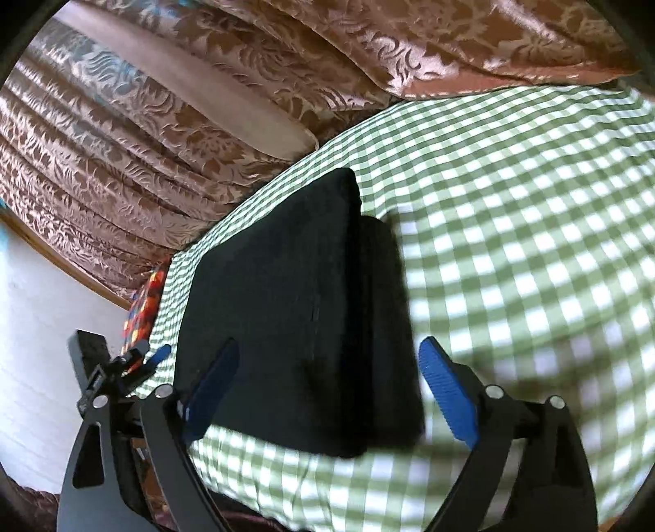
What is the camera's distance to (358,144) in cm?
35.7

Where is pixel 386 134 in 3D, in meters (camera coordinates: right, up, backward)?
(0.086, 0.211, -0.328)

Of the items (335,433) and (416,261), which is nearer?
(335,433)

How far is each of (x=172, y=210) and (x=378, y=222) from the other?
0.60m

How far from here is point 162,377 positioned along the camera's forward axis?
43.2 cm

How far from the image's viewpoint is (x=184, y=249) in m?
0.76

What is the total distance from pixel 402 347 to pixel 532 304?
0.10 metres

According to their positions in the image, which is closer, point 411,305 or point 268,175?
point 411,305

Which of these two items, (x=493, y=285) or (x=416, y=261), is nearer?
(x=493, y=285)

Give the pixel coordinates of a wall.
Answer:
(36, 327)

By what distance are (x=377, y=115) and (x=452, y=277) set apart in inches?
13.84

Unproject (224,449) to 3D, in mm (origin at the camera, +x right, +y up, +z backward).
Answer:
(-122, -203, -223)

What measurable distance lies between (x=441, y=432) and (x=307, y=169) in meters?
0.43

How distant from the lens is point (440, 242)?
0.20m

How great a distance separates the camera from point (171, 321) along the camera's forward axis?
556mm

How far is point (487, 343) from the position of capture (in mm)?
141

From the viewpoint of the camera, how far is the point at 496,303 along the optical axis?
5.85 inches

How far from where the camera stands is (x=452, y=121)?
25.8 centimetres
